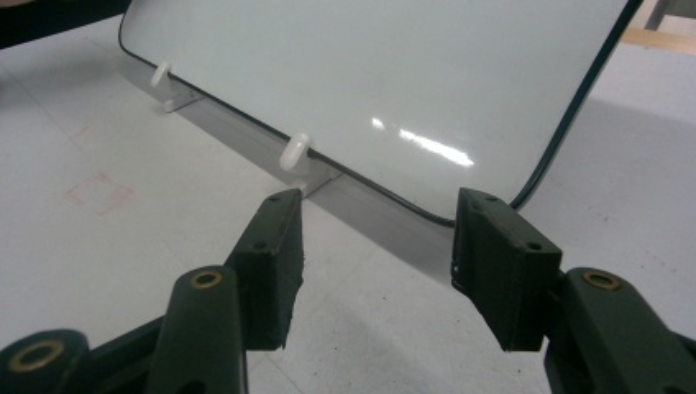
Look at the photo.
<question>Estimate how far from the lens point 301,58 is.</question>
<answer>approximately 21.4 cm</answer>
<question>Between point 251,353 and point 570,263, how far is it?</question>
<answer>approximately 15.3 cm</answer>
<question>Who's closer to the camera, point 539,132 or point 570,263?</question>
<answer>point 539,132</answer>
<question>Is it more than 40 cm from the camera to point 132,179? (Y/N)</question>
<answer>N</answer>
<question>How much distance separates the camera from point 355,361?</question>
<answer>approximately 14.7 cm</answer>
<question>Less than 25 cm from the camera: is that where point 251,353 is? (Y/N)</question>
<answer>Y</answer>
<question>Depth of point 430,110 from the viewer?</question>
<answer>approximately 16.7 cm</answer>
